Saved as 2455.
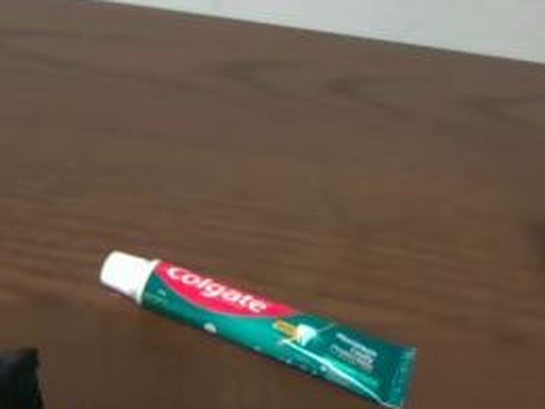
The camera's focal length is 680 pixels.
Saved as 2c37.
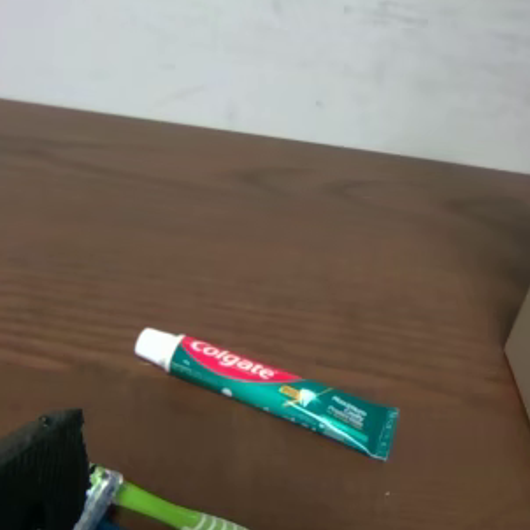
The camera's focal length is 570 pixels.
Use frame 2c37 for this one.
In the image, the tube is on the right.
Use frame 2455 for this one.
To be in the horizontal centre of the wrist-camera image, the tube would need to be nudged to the left.
